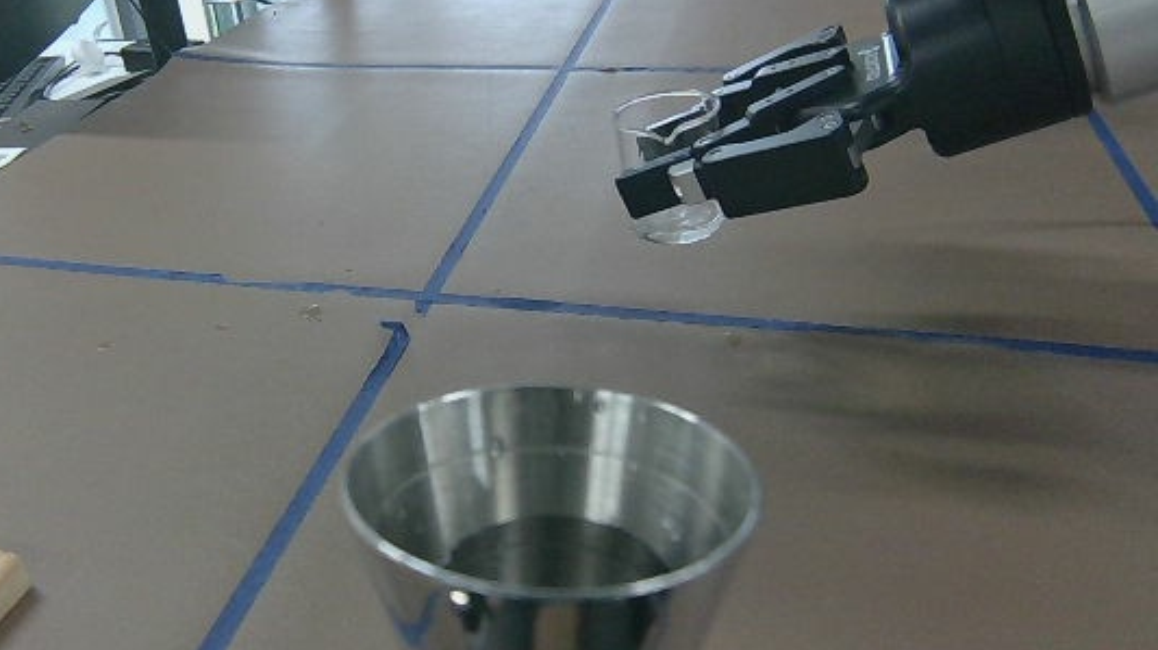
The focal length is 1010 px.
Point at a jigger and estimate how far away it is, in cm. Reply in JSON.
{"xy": [552, 531], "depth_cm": 20.2}
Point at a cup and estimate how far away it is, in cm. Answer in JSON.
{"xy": [659, 122], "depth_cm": 47.7}
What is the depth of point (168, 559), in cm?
40.6
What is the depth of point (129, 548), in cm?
41.5
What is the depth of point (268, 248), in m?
0.640
